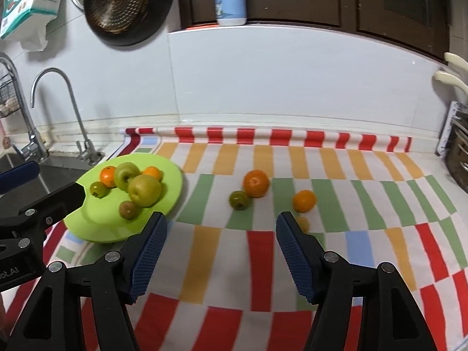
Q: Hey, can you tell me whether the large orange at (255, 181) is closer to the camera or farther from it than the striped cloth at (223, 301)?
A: farther
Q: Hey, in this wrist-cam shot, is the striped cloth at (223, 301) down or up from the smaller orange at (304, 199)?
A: down
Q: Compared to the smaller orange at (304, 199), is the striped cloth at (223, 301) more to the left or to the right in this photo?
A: left
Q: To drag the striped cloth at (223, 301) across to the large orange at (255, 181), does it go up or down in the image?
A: up
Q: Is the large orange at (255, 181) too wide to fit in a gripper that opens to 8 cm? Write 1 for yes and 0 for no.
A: 0
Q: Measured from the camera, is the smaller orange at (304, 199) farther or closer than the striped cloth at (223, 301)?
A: farther
